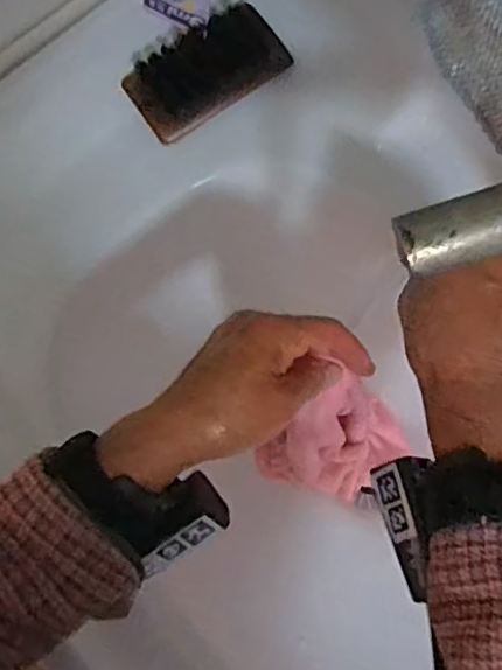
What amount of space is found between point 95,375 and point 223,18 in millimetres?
301

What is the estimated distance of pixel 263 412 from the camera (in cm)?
36.4

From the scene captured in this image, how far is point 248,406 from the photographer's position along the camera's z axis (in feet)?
1.18

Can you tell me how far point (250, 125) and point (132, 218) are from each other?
0.398 feet

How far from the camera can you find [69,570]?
333 millimetres

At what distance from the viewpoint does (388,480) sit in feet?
1.21

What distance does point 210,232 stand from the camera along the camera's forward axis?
0.56 metres

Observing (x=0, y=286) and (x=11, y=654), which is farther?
(x=0, y=286)

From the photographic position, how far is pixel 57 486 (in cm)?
33.8

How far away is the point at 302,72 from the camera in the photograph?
1.749 feet

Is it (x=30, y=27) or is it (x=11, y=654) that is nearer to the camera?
(x=11, y=654)

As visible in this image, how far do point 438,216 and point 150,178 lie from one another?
31.6 cm

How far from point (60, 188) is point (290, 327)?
259mm

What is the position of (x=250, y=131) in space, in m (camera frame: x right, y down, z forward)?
(0.000, -0.168, 0.545)

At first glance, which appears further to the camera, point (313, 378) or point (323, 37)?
point (323, 37)

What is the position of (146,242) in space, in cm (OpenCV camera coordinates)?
(-8.1, -7.6, 54.2)

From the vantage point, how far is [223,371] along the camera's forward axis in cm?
35.8

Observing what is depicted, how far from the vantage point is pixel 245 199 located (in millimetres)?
554

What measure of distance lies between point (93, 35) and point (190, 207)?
0.16 meters

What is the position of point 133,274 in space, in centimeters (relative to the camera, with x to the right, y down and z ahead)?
(-9.1, -5.0, 54.8)

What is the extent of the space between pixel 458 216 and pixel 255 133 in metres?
0.31
